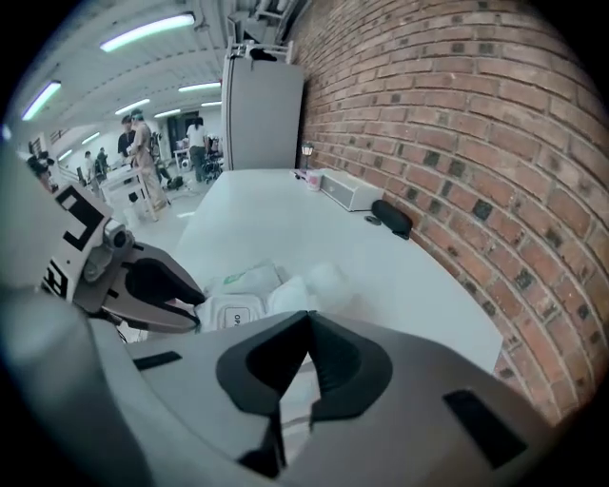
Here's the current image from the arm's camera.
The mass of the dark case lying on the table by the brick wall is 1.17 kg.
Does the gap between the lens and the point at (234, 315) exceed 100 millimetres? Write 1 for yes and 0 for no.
1
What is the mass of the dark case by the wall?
The dark case has a mass of 1.17 kg.
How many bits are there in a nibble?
Four bits
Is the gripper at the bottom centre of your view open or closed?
It looks closed, with the tips of its jaws together.
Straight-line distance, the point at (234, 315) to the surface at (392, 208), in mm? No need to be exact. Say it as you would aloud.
four hundred fifty-seven millimetres
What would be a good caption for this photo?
A robot gripper's view over a white table next to a brick wall.
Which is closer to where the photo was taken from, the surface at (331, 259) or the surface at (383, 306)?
the surface at (383, 306)
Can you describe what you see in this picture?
A white table beside a brick wall holds a wipes-like package, some crumpled white material, a dark case and a few other items, with gripper jaws in the foreground and people in a bright workspace behind.
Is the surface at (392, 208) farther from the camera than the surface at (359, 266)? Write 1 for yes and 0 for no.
1
